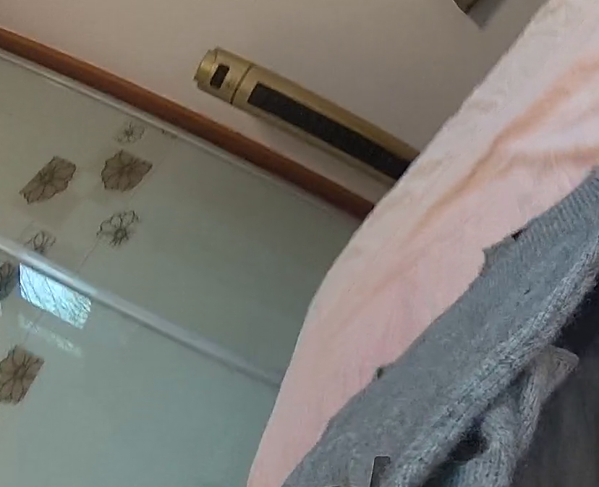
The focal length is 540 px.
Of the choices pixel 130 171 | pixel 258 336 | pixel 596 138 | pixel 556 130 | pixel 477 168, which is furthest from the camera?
pixel 130 171

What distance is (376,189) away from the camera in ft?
5.85

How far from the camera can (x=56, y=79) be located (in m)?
1.74

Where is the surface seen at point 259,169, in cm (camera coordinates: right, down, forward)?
(-14.0, -25.2, 183.6)

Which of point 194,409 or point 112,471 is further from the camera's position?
point 194,409

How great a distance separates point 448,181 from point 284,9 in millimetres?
1133

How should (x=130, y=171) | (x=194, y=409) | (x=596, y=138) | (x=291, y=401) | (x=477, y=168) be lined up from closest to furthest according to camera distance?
(x=596, y=138) < (x=477, y=168) < (x=291, y=401) < (x=194, y=409) < (x=130, y=171)

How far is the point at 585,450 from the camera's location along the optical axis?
17.4 cm

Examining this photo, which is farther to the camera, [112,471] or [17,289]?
[17,289]

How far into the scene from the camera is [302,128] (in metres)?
1.47

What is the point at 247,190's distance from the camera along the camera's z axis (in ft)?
5.74

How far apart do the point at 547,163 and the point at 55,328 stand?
1099 mm

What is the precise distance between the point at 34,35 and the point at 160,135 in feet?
2.27

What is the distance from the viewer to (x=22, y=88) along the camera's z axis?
1.65 meters

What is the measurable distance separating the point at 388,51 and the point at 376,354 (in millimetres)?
1181

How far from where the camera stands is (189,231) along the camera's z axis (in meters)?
1.52

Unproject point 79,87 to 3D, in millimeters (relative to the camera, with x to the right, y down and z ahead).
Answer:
(-791, -574, 1762)

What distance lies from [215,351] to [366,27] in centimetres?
95.3

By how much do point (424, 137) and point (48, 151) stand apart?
3.718 feet

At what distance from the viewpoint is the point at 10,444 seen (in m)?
0.91

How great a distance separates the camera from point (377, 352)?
0.48m

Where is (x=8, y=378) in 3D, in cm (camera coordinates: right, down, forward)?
(-62.8, 24.7, 100.1)

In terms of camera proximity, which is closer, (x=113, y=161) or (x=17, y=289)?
(x=17, y=289)
